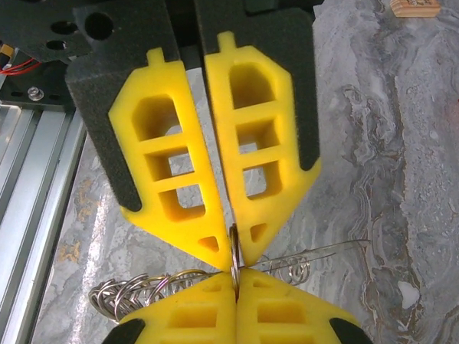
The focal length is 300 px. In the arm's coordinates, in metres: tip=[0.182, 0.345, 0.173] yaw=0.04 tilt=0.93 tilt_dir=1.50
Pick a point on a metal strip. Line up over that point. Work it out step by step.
Metal strip: at (6, 262)
Spot straight below the gripper: (208, 312)
Error right in the image ≈ -0.157 m
Error up in the image ≈ 0.036 m
Image right, in the arm's axes = (cos(yaw), sin(yaw)) = (cos(0.04), sin(0.04)) = (0.999, 0.040)
Image up, in the arm's axes = (-sin(yaw), cos(yaw)) = (-0.040, 0.999)
Move = error right × image right + error up × image up = -0.157 × (0.999, 0.040) + 0.036 × (-0.040, 0.999) = (-0.158, 0.030) m
Goal = tip + move = (0.182, 0.345) + (-0.158, 0.030) = (0.024, 0.375) m
Length of the move = √((-0.158)² + 0.030²) = 0.161 m
Lined up already (within 0.02 m)? 0.161 ≥ 0.02, so no
